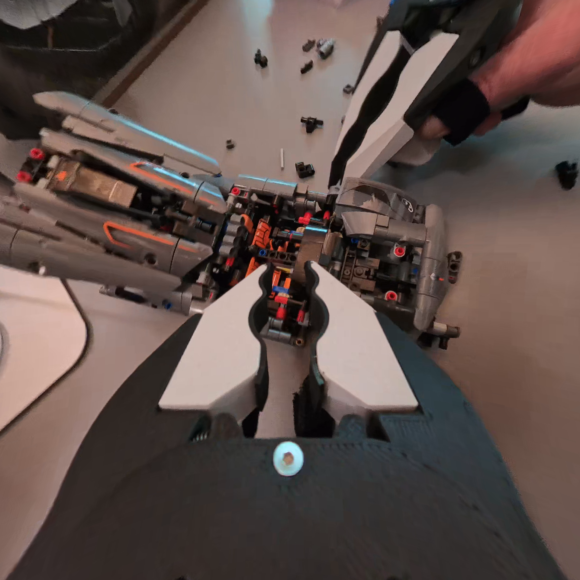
**Question:** Ranking point (463, 273) and point (62, 251) by distance from the camera, which comes out farther? Tell me briefly.
**Answer:** That would be point (463, 273).

**Question:** How do point (372, 27) and point (341, 563) compare, which is closer to the camera? Tell me briefly.
**Answer:** Point (341, 563) is closer.

**Question:** In this photo, does point (309, 228) lie less than 30 cm from the point the shot was taken from?
**Answer:** yes

**Question:** Distance of point (300, 382) from camera < 10 cm?
**Answer:** no

**Question:** How far off is point (300, 382) from point (309, 228)? A rough figure will do. Tell me briefly.
**Answer:** Roughly 12 cm.

**Question:** Quick one: depth of point (7, 160)? A rough figure will do. Tell me briefly.
**Answer:** I'd estimate 32 cm.

